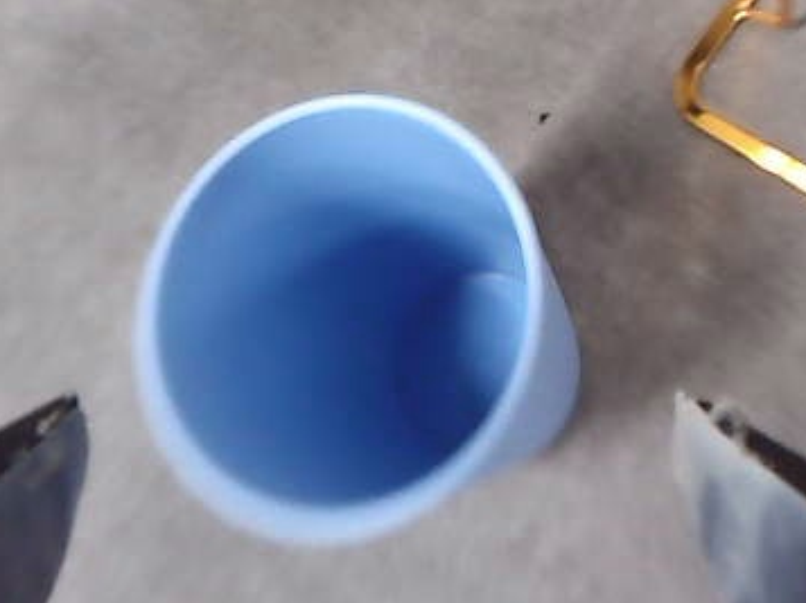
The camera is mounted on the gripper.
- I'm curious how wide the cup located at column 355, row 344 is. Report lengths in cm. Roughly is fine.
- The cup located at column 355, row 344: about 8 cm.
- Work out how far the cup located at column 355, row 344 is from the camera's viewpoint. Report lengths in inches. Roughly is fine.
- Close to 11 in.
